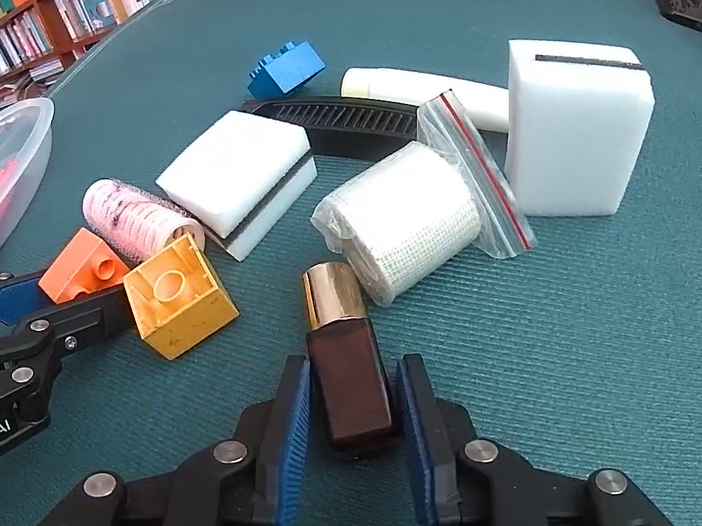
Knock the cream tube at pixel 488,102 into the blue block at pixel 279,73: which way does the blue block at pixel 279,73 go on camera, left or right?
Answer:
left
Drawing a vertical line through the bagged white roll at pixel 405,214, how many of the white sponge at pixel 582,102 and the bagged white roll at pixel 405,214 lie strictly to its right in the picture: none or one?
Answer:
one
If the blue block at pixel 279,73 were packed so it is in the same image column as the cream tube at pixel 488,102, would that mean pushing it left?
Answer:
no
A horizontal line sweeps down the photo from the top edge. Which of the bagged white roll at pixel 405,214 or the white sponge at pixel 582,102 does it touch first?
Answer:
the white sponge
If the hand sits mid-frame, which side of it, right or left, has less room to spare because of the white sponge at pixel 582,102?
Answer:
right
